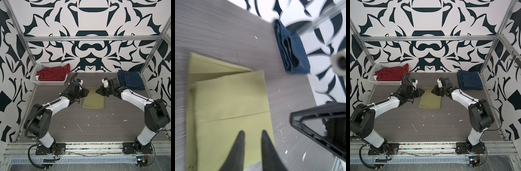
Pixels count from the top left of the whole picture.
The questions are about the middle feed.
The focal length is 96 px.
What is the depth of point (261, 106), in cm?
27.7
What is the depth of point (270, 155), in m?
0.063
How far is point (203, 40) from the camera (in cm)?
23.3
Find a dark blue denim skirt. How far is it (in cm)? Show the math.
Pixel: (292, 56)
Edges: (284, 26), (299, 74)
Size in the image = sqrt((299 - 284)^2 + (74 - 26)^2) = 50 px
True size ≈ 25.8 cm
Depth = focal length * true size / size in the image = 96 * 25.8 / 50 = 49.5 cm
